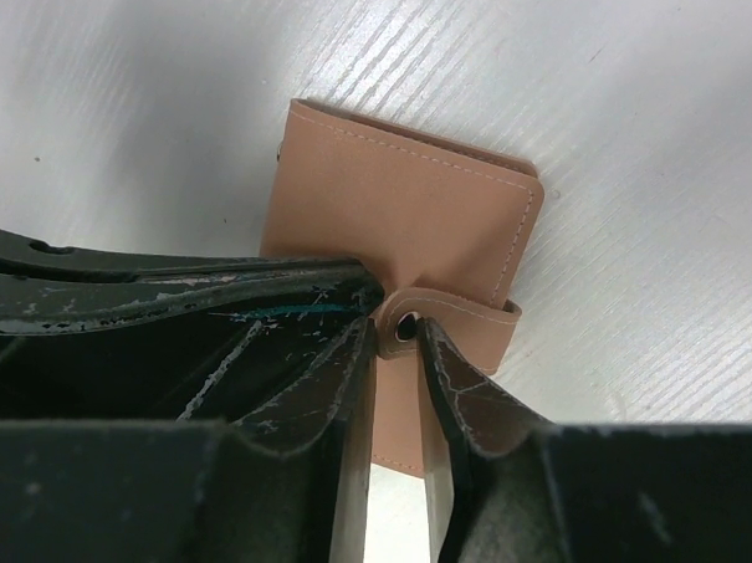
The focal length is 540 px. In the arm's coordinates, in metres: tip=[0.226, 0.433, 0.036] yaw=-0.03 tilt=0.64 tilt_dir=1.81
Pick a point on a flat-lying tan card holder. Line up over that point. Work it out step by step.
Flat-lying tan card holder: pixel (393, 196)
Going straight down, the gripper lands at: (397, 320)
Gap right in the image ≈ -0.002 m
Gap up in the image ≈ 0.035 m
Image right, in the arm's axes = (cos(yaw), sin(yaw)) = (cos(-0.03), sin(-0.03)) = (1.000, -0.030)
Image up, in the arm's axes = (-sin(yaw), cos(yaw)) = (0.030, 1.000)
Move = gap right × image right + gap up × image up = -0.002 × (1.000, -0.030) + 0.035 × (0.030, 1.000) = (-0.001, 0.035) m
New position = tip + move = (0.226, 0.433) + (-0.001, 0.035) = (0.225, 0.468) m
Length of the move = √((-0.001)² + 0.035²) = 0.035 m
Lined up to begin with (within 0.02 m)? 0.035 ≥ 0.02, so no
